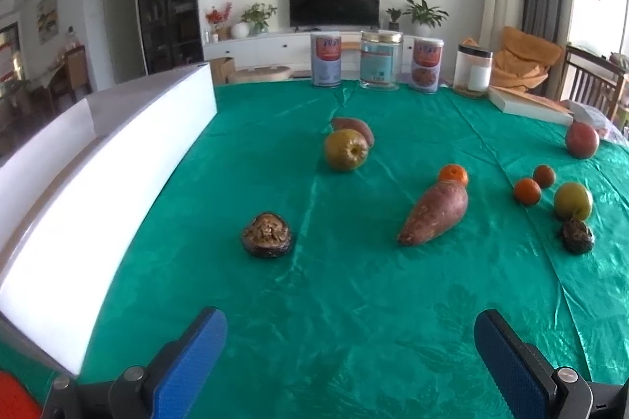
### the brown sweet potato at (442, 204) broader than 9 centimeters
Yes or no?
no

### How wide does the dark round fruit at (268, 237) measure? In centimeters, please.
3.8 centimeters

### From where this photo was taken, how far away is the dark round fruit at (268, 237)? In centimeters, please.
22.0 centimeters

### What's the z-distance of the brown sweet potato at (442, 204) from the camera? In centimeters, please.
23.8 centimeters

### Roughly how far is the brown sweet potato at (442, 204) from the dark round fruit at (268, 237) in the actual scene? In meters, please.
0.142 meters

